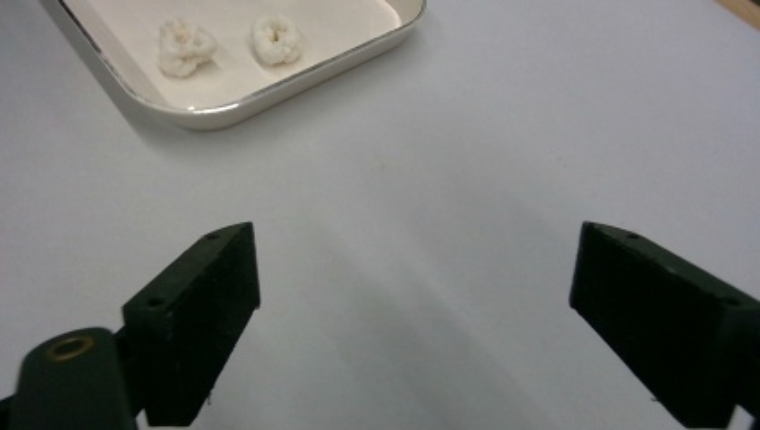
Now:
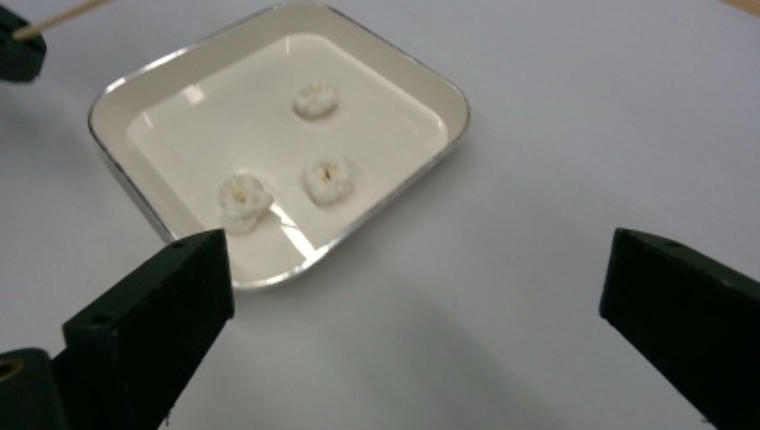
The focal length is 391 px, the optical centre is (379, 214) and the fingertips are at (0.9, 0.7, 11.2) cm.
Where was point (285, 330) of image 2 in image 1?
[210, 167]
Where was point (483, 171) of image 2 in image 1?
[428, 64]
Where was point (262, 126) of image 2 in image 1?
out of view
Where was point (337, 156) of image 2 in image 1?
[288, 20]
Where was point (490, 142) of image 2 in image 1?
[440, 41]
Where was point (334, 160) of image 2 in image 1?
[285, 23]
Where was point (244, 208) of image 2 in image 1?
[184, 48]
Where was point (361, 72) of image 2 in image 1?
out of view
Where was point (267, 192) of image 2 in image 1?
[211, 38]
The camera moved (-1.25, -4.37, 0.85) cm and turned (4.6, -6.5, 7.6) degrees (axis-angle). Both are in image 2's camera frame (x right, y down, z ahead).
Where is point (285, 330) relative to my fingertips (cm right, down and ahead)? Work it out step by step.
Same point in image 1: (210, 167)
Lens distortion: small
Without the rotation = (210, 167) rotated by (-4.6, 6.5, -7.6) degrees = (258, 219)
Disparity in y = 219 − 330 = -111 px
Pixels from centre = 219 − 214 = 5 px
Depth = (focal length × move down − pixels from centre × move ahead) / disparity = (391 × (-4.37) − 5 × 0.85) / (-111) = (-1708.67 − 4.25) / (-111) = -1712.92 / (-111) = 15.4 cm
Right of the camera = (x − centre x) × depth / focal length = (285 − 379) × 15.4 / 391 = -3.7 cm
Down from the camera = (y − centre y) × depth / focal length = (330 − 214) × 15.4 / 391 = 4.6 cm
From the fingertips = (right, down, depth) − fingertips = (-3.7, 4.6, 15.4) − (0.9, 0.7, 11.2) = (-4.6, 3.9, 4.2) cm
Is that point where the fingertips would close? no
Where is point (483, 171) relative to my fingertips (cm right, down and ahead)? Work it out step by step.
Same point in image 1: (428, 64)
Lens distortion: small
Without the rotation = (428, 64) rotated by (-4.6, 6.5, -7.6) degrees = (454, 89)
Disparity in y = 89 − 171 = -82 px
Pixels from centre = 89 − 214 = -125 px
Depth = (focal length × move down − pixels from centre × move ahead) / disparity = (391 × (-4.37) − (-125) × 0.85) / (-82) = (-1708.67 − (-106.25)) / (-82) = -1602.42 / (-82) = 19.5 cm
Right of the camera = (x − centre x) × depth / focal length = (483 − 379) × 19.5 / 391 = 5.2 cm
Down from the camera = (y − centre y) × depth / focal length = (171 − 214) × 19.5 / 391 = -2.1 cm
From the fingertips = (right, down, depth) − fingertips = (5.2, -2.1, 19.5) − (0.9, 0.7, 11.2) = (4.3, -2.8, 8.3) cm
Is that point where the fingertips would close? no
